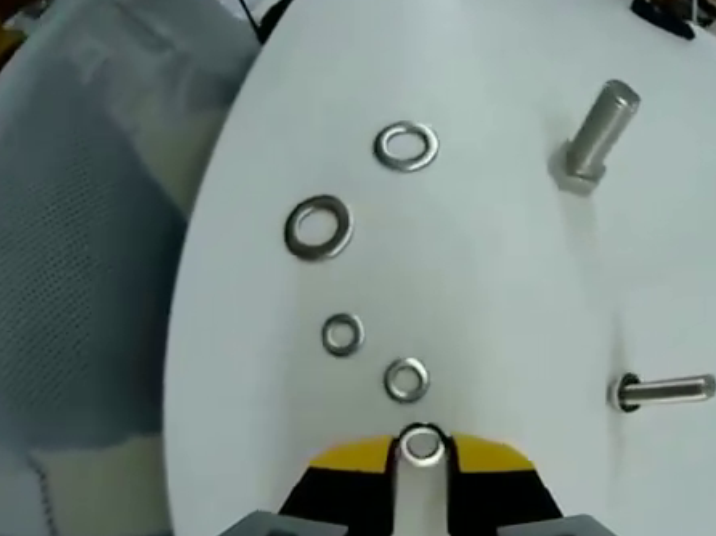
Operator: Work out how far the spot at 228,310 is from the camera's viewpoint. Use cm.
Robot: approximately 16.1 centimeters
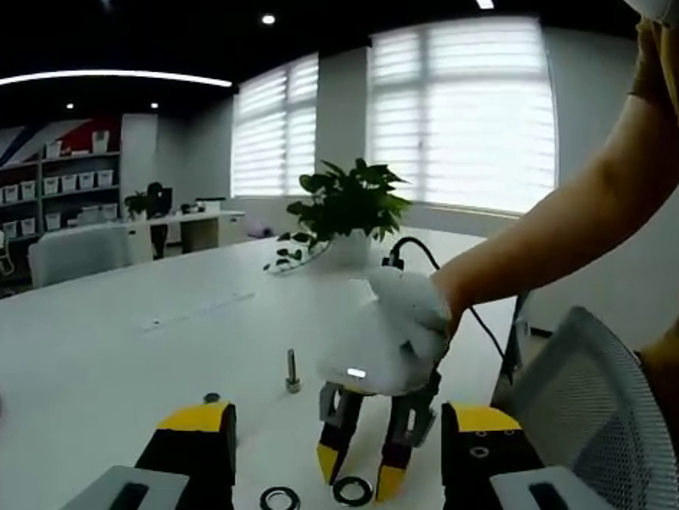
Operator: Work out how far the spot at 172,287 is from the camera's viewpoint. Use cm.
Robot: approximately 74.8 centimeters
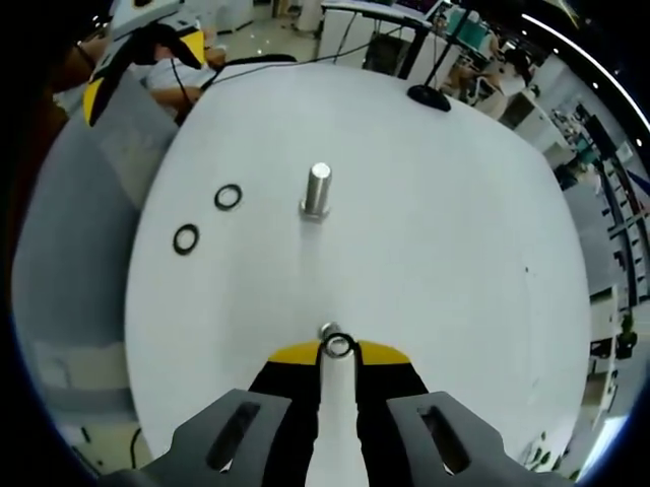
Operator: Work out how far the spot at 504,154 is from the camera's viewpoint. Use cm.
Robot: approximately 36.2 centimeters
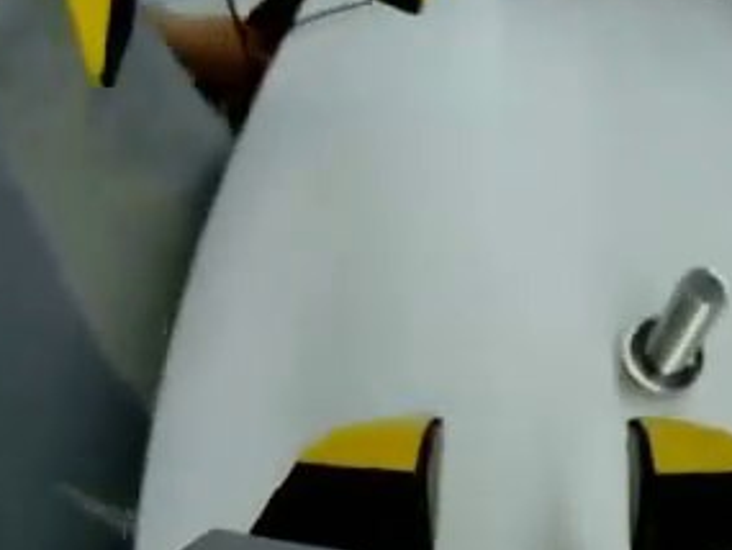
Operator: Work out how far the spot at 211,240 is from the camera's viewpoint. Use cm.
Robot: approximately 29.1 centimeters
